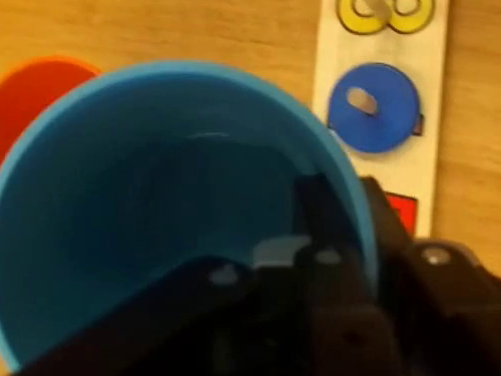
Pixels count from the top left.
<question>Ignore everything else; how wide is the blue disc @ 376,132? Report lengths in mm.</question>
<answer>38</answer>
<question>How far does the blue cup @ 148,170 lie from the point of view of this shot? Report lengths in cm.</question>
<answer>20.3</answer>
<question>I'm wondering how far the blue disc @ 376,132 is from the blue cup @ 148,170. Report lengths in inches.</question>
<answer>5.3</answer>
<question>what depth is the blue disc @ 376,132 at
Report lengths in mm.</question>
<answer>307</answer>
